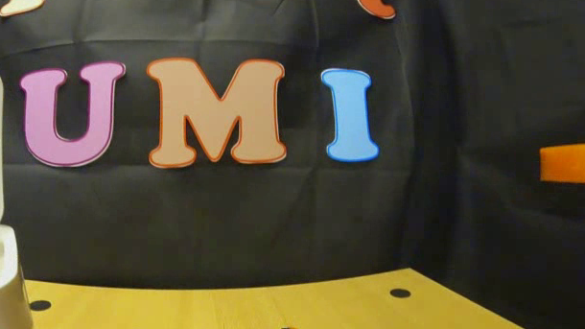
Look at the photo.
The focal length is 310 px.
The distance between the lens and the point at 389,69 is 86.8 cm.
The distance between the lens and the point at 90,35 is 61.7 cm.
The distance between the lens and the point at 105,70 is 62.5 cm.
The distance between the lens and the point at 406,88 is 87.4 cm.
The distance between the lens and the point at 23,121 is 55.9 cm.
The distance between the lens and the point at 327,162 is 80.2 cm.
